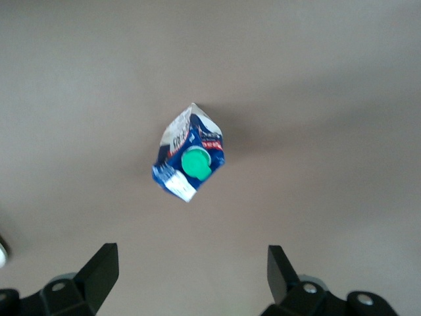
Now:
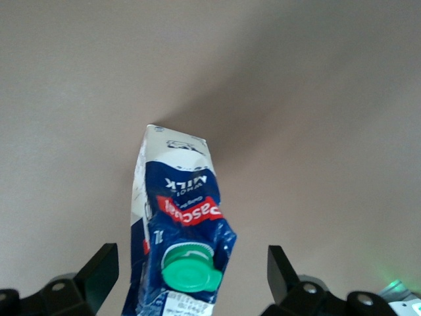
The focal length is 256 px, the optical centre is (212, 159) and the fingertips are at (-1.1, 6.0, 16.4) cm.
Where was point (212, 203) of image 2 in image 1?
[219, 143]
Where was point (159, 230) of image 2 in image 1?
[193, 135]
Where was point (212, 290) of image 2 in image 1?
[201, 179]
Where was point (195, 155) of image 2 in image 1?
[216, 126]
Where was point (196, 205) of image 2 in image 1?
[210, 141]
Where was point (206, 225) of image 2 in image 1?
[212, 150]
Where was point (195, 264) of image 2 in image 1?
[201, 159]
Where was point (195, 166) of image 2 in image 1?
[214, 131]
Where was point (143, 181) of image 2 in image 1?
[180, 125]
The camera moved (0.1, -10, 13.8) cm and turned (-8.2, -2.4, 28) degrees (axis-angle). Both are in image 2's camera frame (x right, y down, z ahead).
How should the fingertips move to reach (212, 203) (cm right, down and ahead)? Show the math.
Same point in image 1: (219, 143)
Lens distortion: small
With the camera's turn undone = (219, 143) rotated by (8.2, 2.4, -28) degrees = (212, 103)
Shift in y = 103 - 203 = -100 px
Pixels from centre = 103 - 159 = -56 px
Depth = (focal length * move down - pixels from centre * move ahead) / shift = (256 * (-10) - (-56) * 13.8) / (-100) = (-2560 - (-772.8)) / (-100) = -1787.2 / (-100) = 17.9 cm
Right of the camera = (x - centre x) * depth / focal length = (212 - 212) * 17.9 / 256 = 0.0 cm
Down from the camera = (y - centre y) * depth / focal length = (203 - 159) * 17.9 / 256 = 3.1 cm
From the fingertips = (right, down, depth) - fingertips = (0.0, 3.1, 17.9) - (-1.1, 6.0, 16.4) = (1.1, -2.9, 1.5) cm
Is that point where the fingertips would close? no
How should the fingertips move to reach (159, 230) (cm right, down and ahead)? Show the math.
Same point in image 1: (193, 135)
Lens distortion: small
With the camera's turn undone = (193, 135) rotated by (8.2, 2.4, -28) degrees = (185, 108)
Shift in y = 108 - 230 = -122 px
Pixels from centre = 108 - 159 = -51 px
Depth = (focal length * move down - pixels from centre * move ahead) / shift = (256 * (-10) - (-51) * 13.8) / (-122) = (-2560 - (-703.8)) / (-122) = -1856.2 / (-122) = 15.2 cm
Right of the camera = (x - centre x) * depth / focal length = (159 - 212) * 15.2 / 256 = -3.1 cm
Down from the camera = (y - centre y) * depth / focal length = (230 - 159) * 15.2 / 256 = 4.2 cm
From the fingertips = (right, down, depth) - fingertips = (-3.1, 4.2, 15.2) - (-1.1, 6.0, 16.4) = (-2.0, -1.8, -1.2) cm
Is that point where the fingertips would close? no
